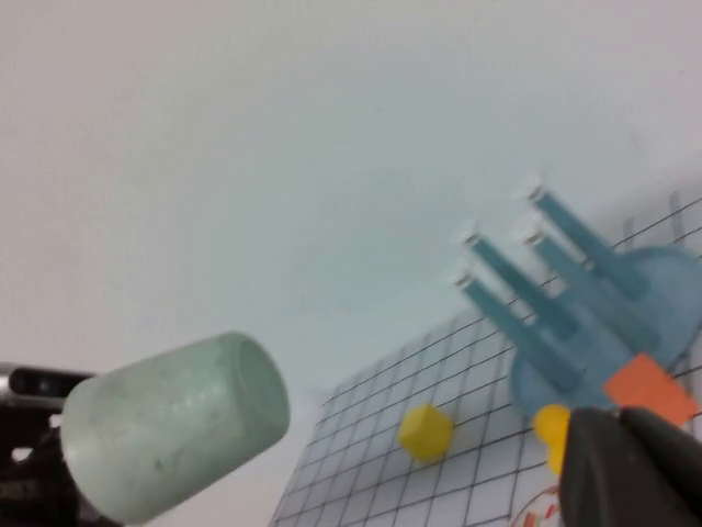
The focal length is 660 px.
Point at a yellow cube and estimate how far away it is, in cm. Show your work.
Pixel: (428, 427)
Endpoints: (413, 456), (436, 410)
Size in pixels = √((436 - 413)² + (456 - 410)²) = 51 px
Real size ≈ 4.4 cm
Distance from the camera = focal length × real size / size in pixels = 660 × 4.4 / 51 = 56.9 cm
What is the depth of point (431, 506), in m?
0.53
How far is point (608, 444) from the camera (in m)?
0.10
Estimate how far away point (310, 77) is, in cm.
62.2
